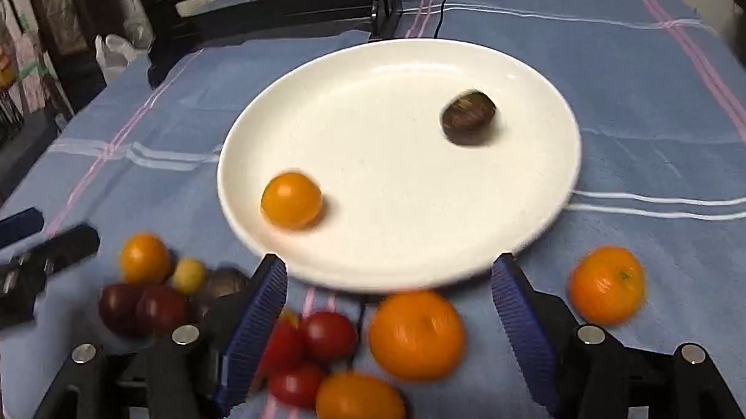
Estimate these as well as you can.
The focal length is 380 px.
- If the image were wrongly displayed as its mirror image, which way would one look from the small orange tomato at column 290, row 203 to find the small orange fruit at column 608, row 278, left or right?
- left
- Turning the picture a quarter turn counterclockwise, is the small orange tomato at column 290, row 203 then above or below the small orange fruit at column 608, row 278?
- below
